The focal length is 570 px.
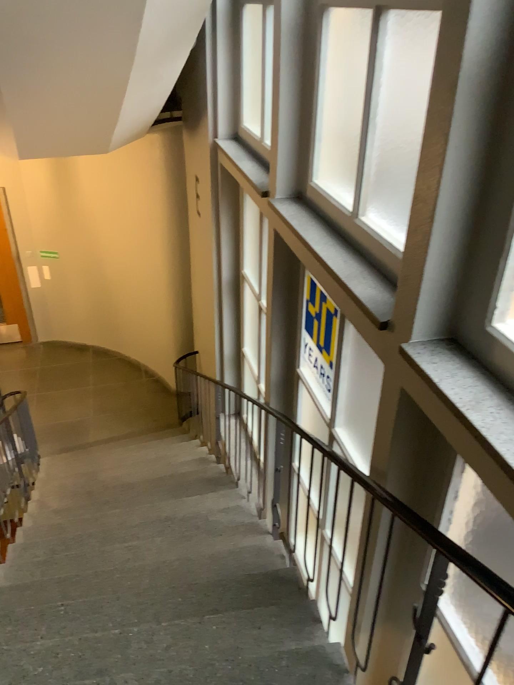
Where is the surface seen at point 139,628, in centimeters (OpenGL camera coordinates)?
(-52, -130, -252)

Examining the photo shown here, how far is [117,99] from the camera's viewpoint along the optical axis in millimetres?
3807

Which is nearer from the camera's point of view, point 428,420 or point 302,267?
point 428,420

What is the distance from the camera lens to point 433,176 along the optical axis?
1.64m

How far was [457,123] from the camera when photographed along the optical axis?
5.13 feet

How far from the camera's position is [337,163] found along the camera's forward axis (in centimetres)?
284

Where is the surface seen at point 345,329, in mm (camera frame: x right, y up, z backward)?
(463, 31, -2941)

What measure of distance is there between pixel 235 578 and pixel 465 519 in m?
1.25

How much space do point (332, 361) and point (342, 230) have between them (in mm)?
810

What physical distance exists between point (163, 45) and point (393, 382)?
243cm

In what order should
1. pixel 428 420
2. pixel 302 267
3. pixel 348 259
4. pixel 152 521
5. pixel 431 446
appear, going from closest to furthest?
pixel 428 420
pixel 431 446
pixel 348 259
pixel 302 267
pixel 152 521

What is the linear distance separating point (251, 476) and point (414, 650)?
112 inches

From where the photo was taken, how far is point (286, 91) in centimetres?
299

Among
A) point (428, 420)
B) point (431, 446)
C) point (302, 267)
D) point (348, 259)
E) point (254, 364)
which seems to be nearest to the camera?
point (428, 420)

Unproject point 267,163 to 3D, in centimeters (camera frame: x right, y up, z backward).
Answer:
(8, 114, -377)

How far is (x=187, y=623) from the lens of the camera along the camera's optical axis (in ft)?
8.27

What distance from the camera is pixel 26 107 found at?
12.3 ft

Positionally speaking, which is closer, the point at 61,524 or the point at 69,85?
the point at 69,85

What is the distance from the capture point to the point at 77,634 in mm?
2525

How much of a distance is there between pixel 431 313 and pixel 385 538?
103cm

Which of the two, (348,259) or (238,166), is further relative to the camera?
(238,166)

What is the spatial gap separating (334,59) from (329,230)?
0.83 metres

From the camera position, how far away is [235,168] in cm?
421
